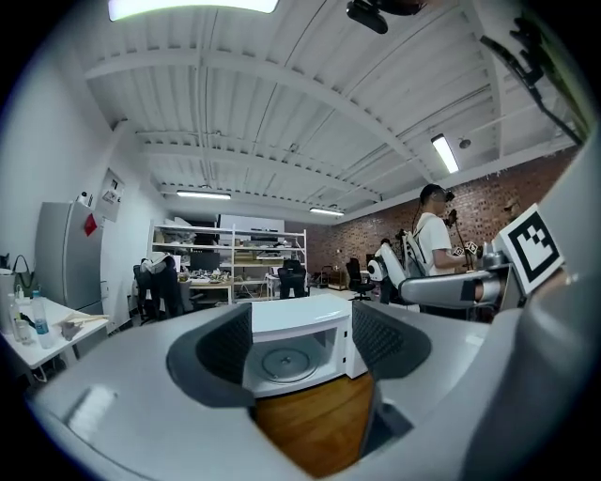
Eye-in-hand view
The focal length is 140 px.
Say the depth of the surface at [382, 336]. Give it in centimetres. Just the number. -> 5.7
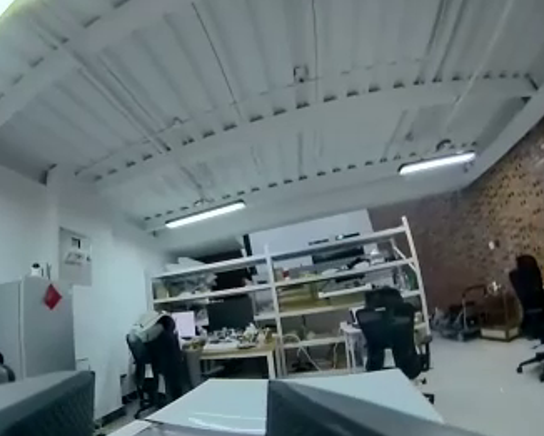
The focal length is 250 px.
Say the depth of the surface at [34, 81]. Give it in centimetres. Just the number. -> 143.8
